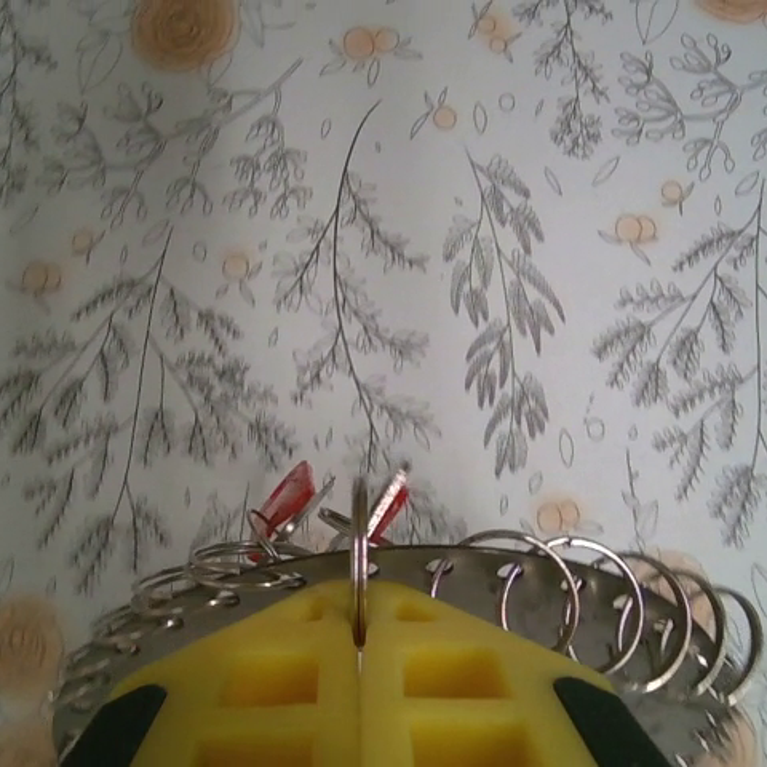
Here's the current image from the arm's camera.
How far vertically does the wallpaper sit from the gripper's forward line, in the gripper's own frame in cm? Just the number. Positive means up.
2.0
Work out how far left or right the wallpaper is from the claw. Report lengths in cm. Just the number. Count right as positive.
-6.3
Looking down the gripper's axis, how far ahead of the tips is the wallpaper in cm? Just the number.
14.2
